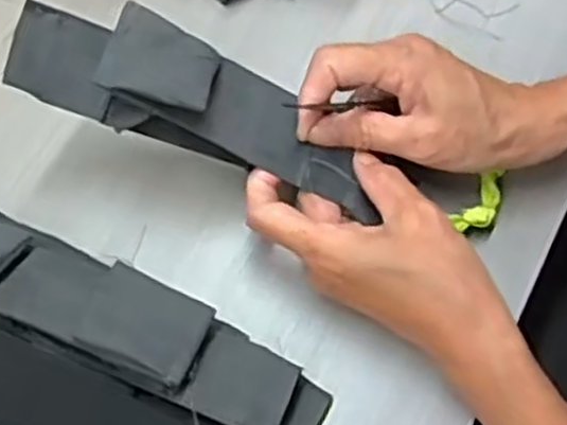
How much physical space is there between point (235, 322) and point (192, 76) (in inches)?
5.04

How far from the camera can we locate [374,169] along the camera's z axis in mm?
421

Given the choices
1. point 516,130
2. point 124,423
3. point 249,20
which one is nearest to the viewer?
point 124,423

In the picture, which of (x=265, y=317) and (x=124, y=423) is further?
(x=265, y=317)

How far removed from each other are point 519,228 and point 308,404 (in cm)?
15.0

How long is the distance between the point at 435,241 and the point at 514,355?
60 millimetres

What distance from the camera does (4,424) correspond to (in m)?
0.352

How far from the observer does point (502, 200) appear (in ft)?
1.505

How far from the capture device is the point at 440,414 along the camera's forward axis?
0.420m

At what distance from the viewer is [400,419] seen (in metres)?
0.419

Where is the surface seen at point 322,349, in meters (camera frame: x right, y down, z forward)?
(0.020, 0.069, 0.429)

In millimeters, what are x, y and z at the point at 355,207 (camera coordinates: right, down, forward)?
(36, -3, 427)

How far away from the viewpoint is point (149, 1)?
1.689 feet

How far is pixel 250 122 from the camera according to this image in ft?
1.351

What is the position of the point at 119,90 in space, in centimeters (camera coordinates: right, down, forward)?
(-7.5, -5.6, 38.2)

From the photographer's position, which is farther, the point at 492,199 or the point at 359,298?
the point at 492,199

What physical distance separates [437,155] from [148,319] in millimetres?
159

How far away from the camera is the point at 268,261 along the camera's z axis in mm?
446

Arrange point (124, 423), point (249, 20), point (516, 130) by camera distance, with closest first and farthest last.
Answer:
point (124, 423) < point (516, 130) < point (249, 20)

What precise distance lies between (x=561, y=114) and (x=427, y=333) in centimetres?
12.8

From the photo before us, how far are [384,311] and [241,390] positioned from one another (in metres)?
0.076

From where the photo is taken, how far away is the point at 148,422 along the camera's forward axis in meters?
0.373

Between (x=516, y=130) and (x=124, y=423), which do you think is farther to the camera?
(x=516, y=130)
